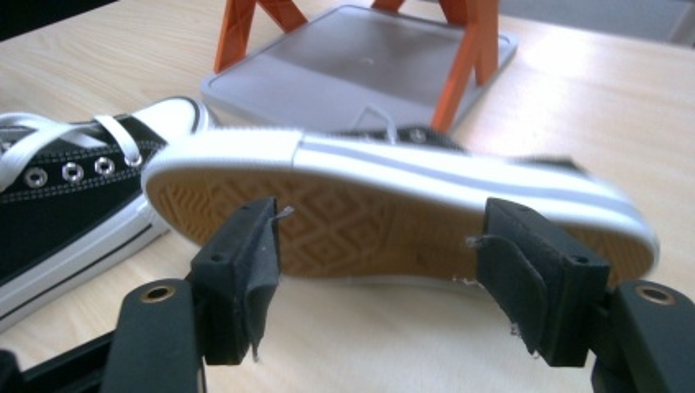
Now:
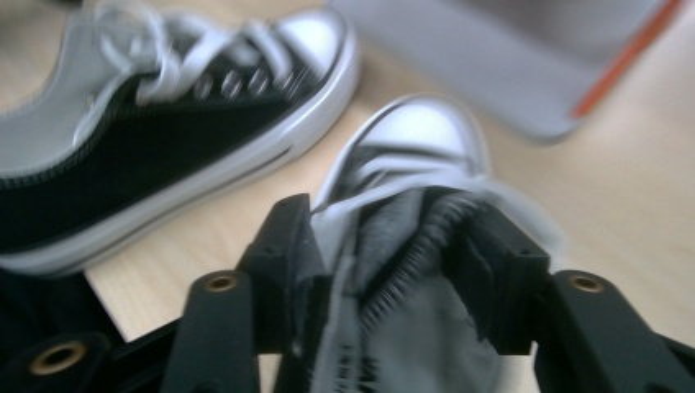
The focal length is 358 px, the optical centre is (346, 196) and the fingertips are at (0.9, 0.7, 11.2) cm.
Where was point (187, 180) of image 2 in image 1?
[27, 273]
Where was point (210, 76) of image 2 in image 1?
[44, 163]
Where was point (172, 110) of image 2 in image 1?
[4, 199]
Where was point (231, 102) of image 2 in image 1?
[76, 184]
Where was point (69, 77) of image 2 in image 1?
out of view
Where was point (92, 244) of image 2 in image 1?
out of view
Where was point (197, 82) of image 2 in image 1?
[26, 171]
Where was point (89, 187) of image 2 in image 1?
out of view
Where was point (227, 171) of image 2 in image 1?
[77, 257]
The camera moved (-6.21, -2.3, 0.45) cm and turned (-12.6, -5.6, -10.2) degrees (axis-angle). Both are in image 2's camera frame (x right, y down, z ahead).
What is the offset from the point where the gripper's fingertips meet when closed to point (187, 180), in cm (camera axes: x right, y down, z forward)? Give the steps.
Same point in image 1: (27, 273)
Lens distortion: small
Corrected for the turn = (27, 273) rotated by (12.6, 5.6, 10.2) degrees = (85, 141)
Disparity in x = 85 - 187 = -102 px
Pixels from centre = 85 - 346 = -261 px
Depth = (focal length * move right - pixels from centre * move ahead) / disparity = (358 * (-6.21) - (-261) * 0.45) / (-102) = (-2223.18 - (-117.45)) / (-102) = -2105.73 / (-102) = 20.6 cm
Right of the camera = (x - centre x) * depth / focal length = (187 - 346) * 20.6 / 358 = -9.1 cm
Down from the camera = (y - centre y) * depth / focal length = (180 - 196) * 20.6 / 358 = -0.9 cm
From the fingertips = (right, down, depth) - fingertips = (-9.1, -0.9, 20.6) - (0.9, 0.7, 11.2) = (-10.0, -1.6, 9.4) cm
Would closing now pinch that exact spot? no
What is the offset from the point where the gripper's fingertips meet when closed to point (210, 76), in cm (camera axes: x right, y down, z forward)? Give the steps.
Same point in image 1: (44, 163)
Lens distortion: small
Corrected for the turn = (44, 163) rotated by (12.6, 5.6, 10.2) degrees = (101, 36)
Disparity in x = 101 - 210 = -109 px
Pixels from centre = 101 - 346 = -245 px
Depth = (focal length * move right - pixels from centre * move ahead) / disparity = (358 * (-6.21) - (-245) * 0.45) / (-109) = (-2223.18 - (-110.25)) / (-109) = -2112.93 / (-109) = 19.4 cm
Right of the camera = (x - centre x) * depth / focal length = (210 - 346) * 19.4 / 358 = -7.4 cm
Down from the camera = (y - centre y) * depth / focal length = (76 - 196) * 19.4 / 358 = -6.5 cm
From the fingertips = (right, down, depth) - fingertips = (-7.4, -6.5, 19.4) - (0.9, 0.7, 11.2) = (-8.3, -7.2, 8.2) cm
Would closing now pinch that exact spot? no
